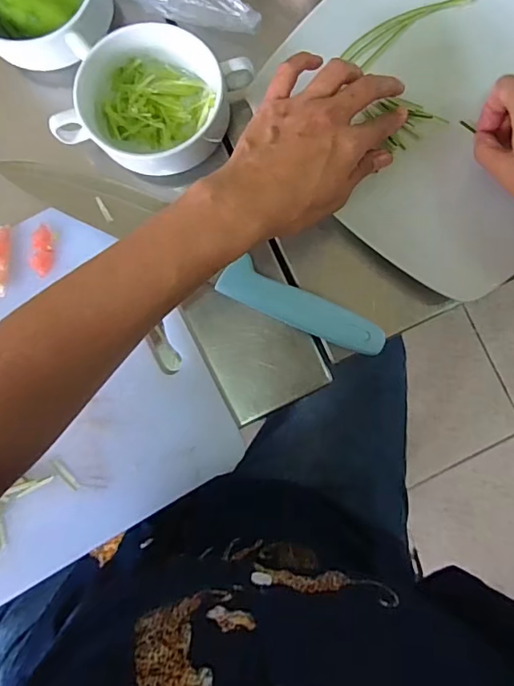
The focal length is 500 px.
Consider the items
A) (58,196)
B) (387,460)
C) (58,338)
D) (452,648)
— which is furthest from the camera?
(387,460)

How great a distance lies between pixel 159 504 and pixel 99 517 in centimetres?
4.0

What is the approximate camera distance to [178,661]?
0.257 m

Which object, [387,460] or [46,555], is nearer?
[46,555]

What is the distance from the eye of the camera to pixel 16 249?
37.8 cm

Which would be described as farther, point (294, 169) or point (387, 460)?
point (387, 460)

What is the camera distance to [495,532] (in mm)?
1161

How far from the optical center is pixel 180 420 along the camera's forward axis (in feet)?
1.237

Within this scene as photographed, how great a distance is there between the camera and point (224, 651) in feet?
0.850

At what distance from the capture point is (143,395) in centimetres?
37.8

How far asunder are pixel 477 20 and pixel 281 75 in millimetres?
185

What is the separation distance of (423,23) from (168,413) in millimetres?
357

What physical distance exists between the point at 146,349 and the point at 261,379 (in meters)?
0.163

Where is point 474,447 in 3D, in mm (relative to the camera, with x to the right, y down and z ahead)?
(503, 228, 1176)

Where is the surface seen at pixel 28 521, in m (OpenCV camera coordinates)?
(-0.149, 0.112, 0.382)

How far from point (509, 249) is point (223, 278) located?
210mm

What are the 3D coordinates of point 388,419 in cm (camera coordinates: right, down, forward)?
(15.9, 8.5, 61.3)

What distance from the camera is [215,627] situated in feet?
0.885

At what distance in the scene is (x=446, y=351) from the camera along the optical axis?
116.1 centimetres

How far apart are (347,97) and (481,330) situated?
0.988 meters

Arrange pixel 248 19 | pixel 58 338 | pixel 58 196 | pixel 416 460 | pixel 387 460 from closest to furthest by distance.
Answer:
pixel 58 338, pixel 248 19, pixel 58 196, pixel 387 460, pixel 416 460

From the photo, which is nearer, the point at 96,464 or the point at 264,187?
the point at 264,187

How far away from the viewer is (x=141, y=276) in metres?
0.272
